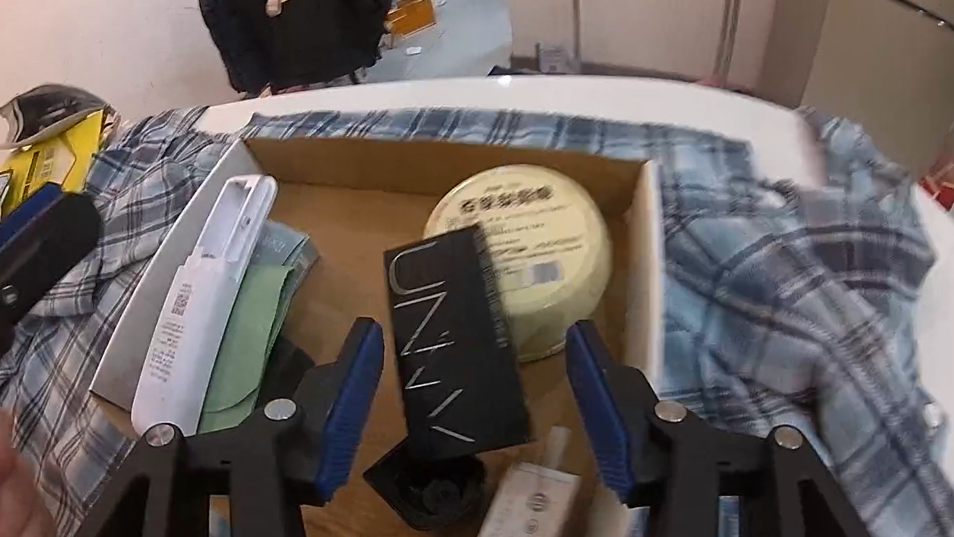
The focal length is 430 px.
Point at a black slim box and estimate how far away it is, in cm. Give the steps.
Position in the image: (452, 345)
Edge pixels: (394, 358), (510, 334)
Apparent span = √((510 - 394)² + (358 - 334)²) = 118 px
Real span ≈ 3.4 cm
Distance from the camera = focal length · real span / apparent span = 430 · 3.4 / 118 = 12.4 cm
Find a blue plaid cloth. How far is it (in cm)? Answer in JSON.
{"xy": [785, 283], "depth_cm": 15.0}
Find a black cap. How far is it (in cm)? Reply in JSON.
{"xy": [431, 491], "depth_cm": 10.8}
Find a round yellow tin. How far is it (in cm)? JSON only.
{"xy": [528, 241], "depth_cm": 15.1}
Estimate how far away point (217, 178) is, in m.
0.226
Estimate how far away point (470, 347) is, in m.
0.115
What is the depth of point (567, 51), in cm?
145.9
